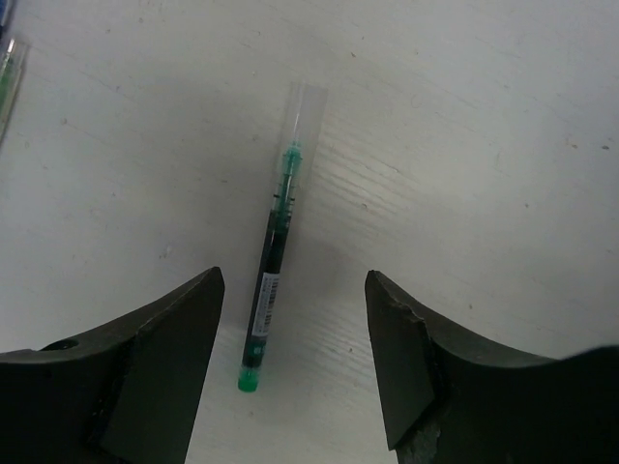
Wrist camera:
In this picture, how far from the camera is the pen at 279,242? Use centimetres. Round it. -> 17
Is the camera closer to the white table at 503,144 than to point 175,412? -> Nope.
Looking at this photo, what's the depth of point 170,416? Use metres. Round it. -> 0.09
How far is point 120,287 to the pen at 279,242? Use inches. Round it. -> 3
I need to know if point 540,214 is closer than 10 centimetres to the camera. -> Nope.
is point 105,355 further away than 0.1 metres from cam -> Nope.
